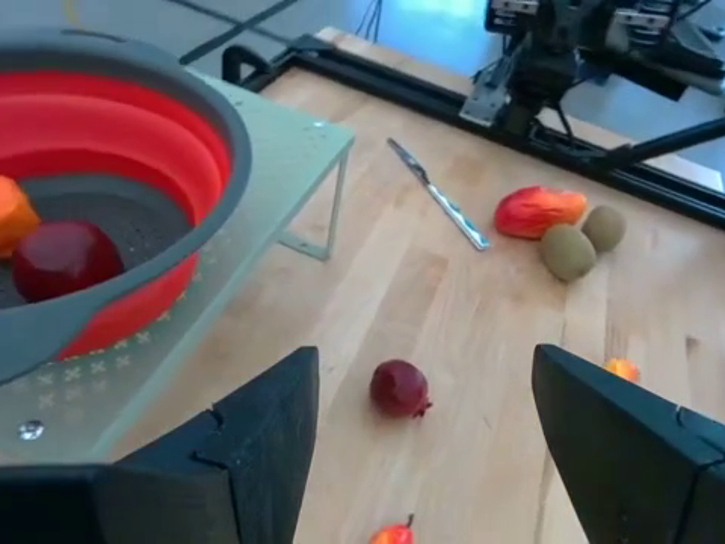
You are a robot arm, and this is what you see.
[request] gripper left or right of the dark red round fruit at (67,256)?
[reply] Right.
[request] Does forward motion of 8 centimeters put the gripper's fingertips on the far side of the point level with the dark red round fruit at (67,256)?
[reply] Nope.
